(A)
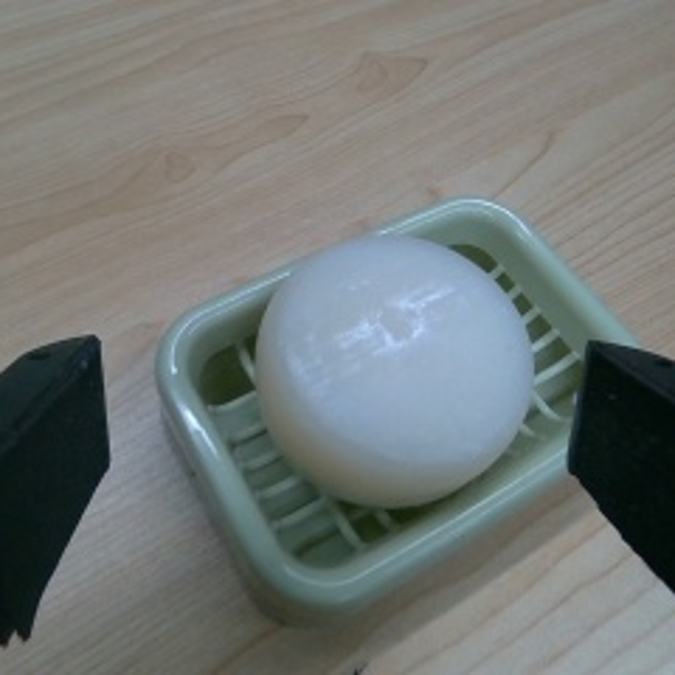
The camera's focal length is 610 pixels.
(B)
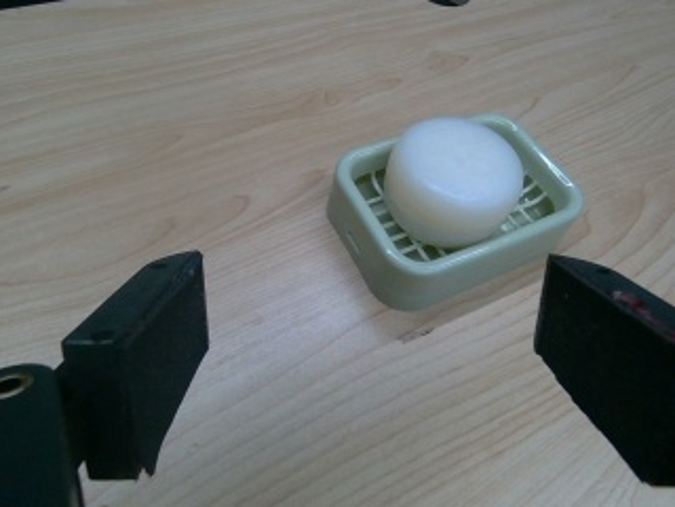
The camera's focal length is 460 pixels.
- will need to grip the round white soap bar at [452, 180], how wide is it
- 0.06 m
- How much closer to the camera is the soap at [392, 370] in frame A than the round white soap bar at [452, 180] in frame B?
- 0.08 m
